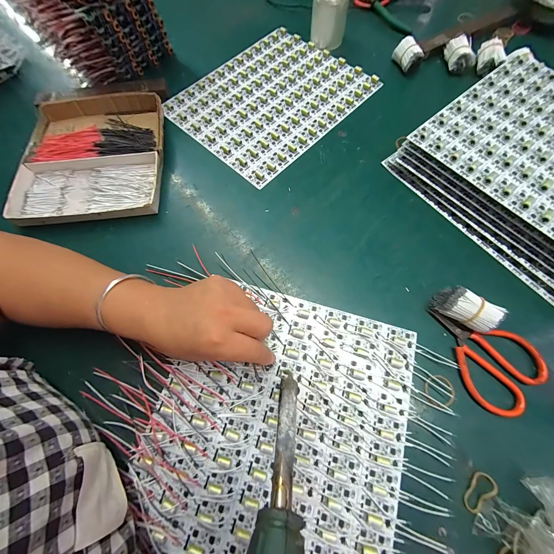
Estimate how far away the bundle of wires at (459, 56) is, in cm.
40.8
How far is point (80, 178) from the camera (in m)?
0.350
